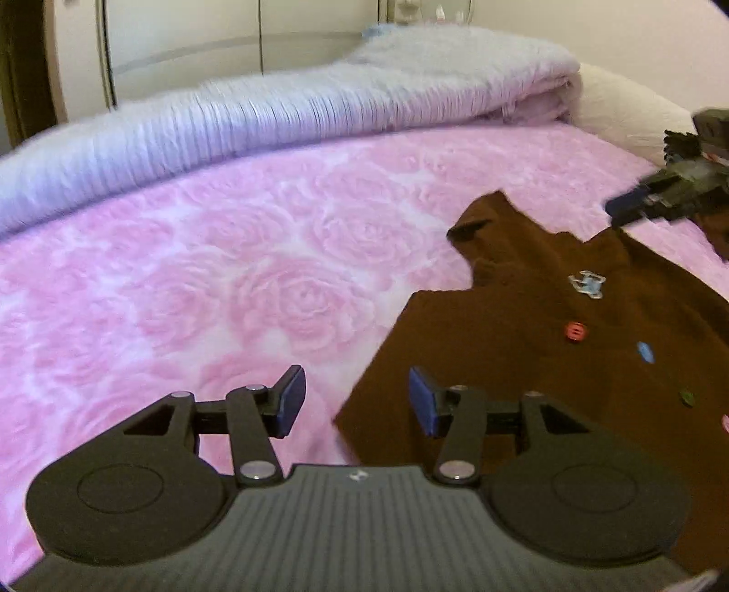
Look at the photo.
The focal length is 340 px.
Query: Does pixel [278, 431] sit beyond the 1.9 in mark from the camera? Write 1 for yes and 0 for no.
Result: 1
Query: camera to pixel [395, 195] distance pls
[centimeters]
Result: 42.2 cm
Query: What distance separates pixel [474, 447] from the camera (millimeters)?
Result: 67 mm
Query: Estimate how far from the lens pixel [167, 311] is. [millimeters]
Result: 255 mm
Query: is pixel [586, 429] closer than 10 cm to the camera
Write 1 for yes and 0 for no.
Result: 1
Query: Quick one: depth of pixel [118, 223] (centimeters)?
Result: 36.2 cm
